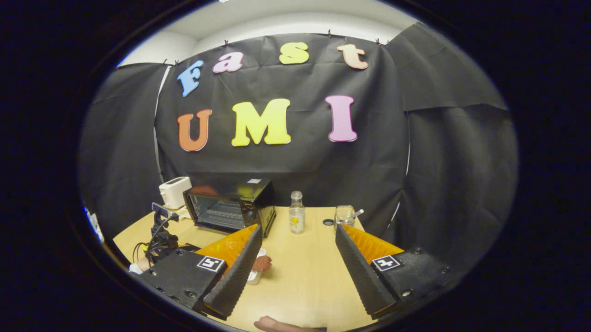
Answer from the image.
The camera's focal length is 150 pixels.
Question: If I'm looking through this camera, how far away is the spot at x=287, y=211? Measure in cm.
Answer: 74.5 cm.

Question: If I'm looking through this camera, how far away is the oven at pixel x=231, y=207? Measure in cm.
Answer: 68.7 cm.

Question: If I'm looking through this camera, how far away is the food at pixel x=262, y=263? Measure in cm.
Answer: 31.5 cm.

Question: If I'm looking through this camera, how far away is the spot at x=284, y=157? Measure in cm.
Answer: 82.5 cm.

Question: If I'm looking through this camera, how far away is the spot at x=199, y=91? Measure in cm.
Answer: 73.9 cm.

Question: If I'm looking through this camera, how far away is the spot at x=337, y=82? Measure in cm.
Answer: 71.3 cm.

